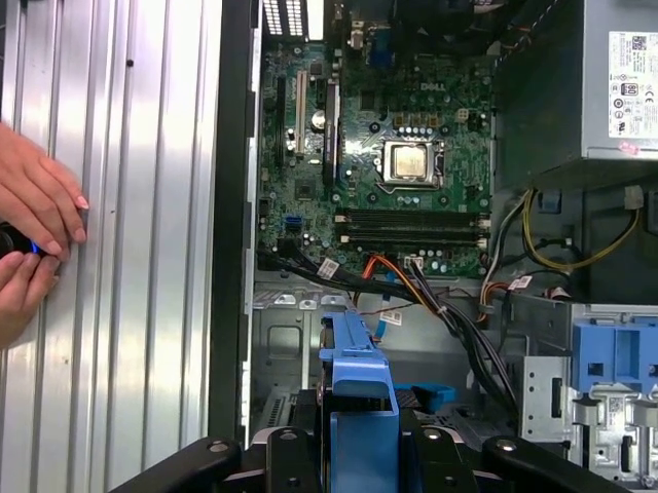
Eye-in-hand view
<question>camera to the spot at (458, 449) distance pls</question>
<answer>11.2 cm</answer>
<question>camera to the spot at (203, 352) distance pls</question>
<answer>44.4 cm</answer>
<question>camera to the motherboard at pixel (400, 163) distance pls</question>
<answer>42.9 cm</answer>
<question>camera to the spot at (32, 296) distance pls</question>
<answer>40.6 cm</answer>
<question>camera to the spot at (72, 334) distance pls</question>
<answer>44.3 cm</answer>
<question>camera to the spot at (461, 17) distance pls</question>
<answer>32.8 cm</answer>
